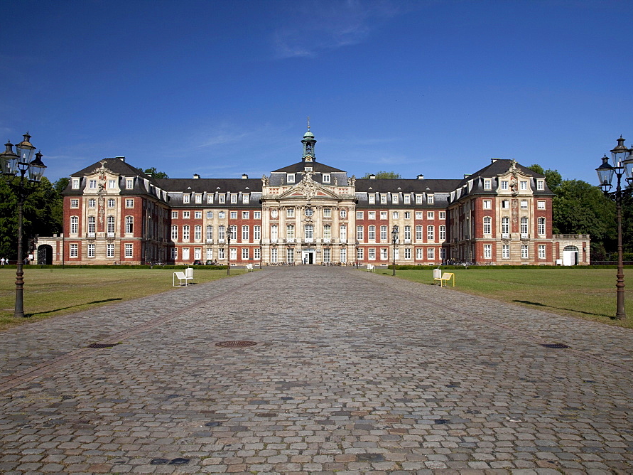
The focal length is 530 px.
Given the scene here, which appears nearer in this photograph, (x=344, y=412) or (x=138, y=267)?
(x=344, y=412)

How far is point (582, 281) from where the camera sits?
34981mm

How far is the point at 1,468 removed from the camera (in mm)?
4363

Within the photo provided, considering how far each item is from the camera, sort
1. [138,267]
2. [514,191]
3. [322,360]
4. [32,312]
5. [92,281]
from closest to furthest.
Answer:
1. [322,360]
2. [32,312]
3. [92,281]
4. [138,267]
5. [514,191]

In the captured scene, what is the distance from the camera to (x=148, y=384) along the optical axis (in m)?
7.05

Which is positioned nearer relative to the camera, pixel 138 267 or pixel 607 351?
pixel 607 351

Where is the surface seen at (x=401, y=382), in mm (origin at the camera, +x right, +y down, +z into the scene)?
(1137, 1947, 7194)

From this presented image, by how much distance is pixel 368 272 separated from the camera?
5388cm

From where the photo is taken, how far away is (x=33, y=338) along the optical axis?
10.9m

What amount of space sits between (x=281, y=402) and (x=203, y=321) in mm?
8030

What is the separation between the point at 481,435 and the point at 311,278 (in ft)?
114

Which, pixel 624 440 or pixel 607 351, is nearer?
pixel 624 440

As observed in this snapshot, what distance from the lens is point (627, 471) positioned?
14.4 feet

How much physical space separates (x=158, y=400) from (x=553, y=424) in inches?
172

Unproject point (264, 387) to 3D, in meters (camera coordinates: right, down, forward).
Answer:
(-0.67, 1.94, 6.92)

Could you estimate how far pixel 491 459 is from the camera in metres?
4.63

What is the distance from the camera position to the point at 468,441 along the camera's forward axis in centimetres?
503

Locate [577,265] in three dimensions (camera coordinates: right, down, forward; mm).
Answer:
(36740, 3955, 75287)

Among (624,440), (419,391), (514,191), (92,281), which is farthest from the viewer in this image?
(514,191)

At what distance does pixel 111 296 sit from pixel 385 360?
16.6 meters

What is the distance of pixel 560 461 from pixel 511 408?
1450mm

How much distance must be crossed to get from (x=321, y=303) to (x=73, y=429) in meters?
14.0

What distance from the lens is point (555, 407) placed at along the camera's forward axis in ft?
20.0
